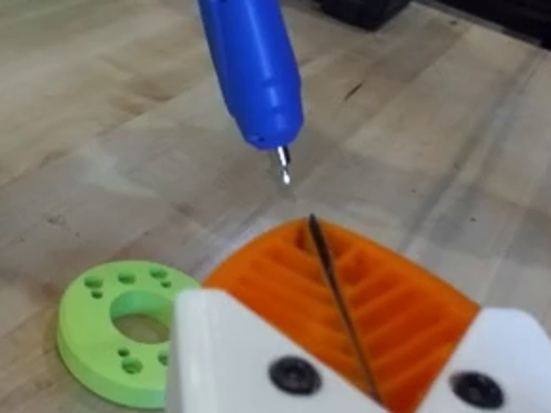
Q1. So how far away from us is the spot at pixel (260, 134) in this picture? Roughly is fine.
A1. 355mm

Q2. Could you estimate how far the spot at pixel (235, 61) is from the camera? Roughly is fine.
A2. 346mm

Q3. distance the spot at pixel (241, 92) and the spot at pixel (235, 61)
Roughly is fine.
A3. 15mm

